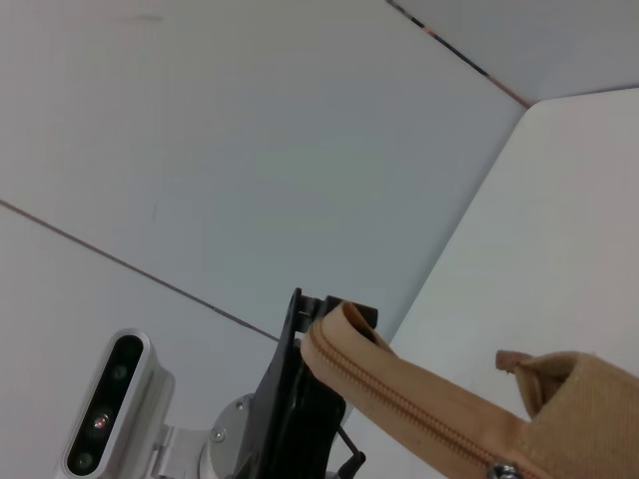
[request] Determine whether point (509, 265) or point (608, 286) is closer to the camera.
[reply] point (608, 286)
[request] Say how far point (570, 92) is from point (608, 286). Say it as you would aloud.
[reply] two hundred seventy-two millimetres
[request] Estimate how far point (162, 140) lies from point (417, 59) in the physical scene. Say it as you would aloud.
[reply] three hundred eight millimetres
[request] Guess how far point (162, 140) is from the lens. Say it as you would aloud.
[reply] six hundred fifty millimetres
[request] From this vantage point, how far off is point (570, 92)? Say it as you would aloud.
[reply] six hundred sixty-one millimetres
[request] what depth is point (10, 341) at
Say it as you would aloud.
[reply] six hundred thirty-six millimetres
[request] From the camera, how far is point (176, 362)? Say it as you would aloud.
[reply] six hundred eighty-eight millimetres
